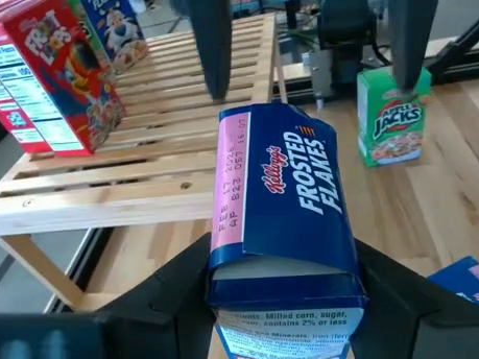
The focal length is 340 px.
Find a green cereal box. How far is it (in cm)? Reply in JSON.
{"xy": [390, 113], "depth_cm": 41.0}
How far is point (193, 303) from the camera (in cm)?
7.0
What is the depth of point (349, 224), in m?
0.089
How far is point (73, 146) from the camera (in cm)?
30.6
